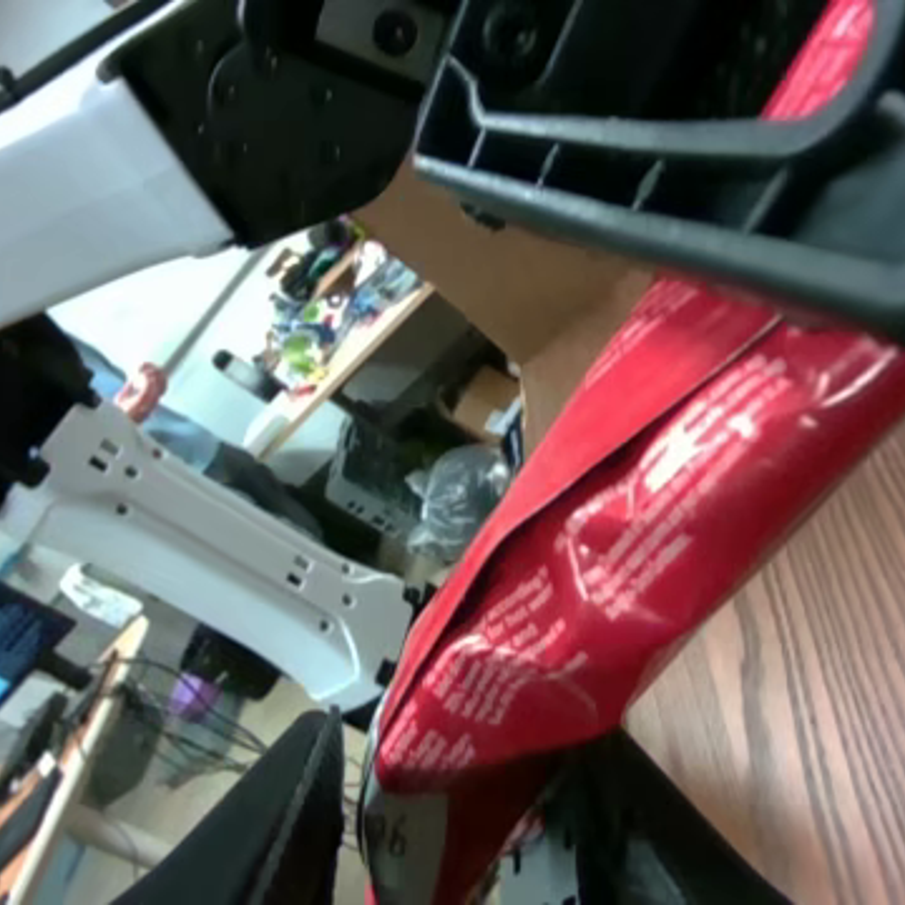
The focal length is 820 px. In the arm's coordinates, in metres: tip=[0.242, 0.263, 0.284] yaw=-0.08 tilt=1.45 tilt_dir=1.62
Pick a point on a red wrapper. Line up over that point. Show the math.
Red wrapper: at (730, 411)
Going straight down, the gripper lands: right of the picture
Gap right in the picture ≈ 0.051 m (measured in the arm's xy plane; from this camera angle, the point appears left of the landing spot)
Gap up in the picture ≈ -0.007 m
Picture right, in the arm's axes = (cos(yaw), sin(yaw)) = (cos(-0.08), sin(-0.08)) = (0.997, -0.080)
Picture up, in the arm's axes = (-sin(yaw), cos(yaw)) = (0.080, 0.997)
Move = gap right × picture right + gap up × picture up = 0.051 × (0.997, -0.080) + (-0.007) × (0.080, 0.997) = (0.050, -0.011) m
Target = tip + move = (0.242, 0.263) + (0.050, -0.011) = (0.292, 0.252) m
Distance to move = √(0.050² + (-0.011)²) = 0.051 m
Lined up to begin with (within 0.02 m)? 0.051 ≥ 0.02, so no
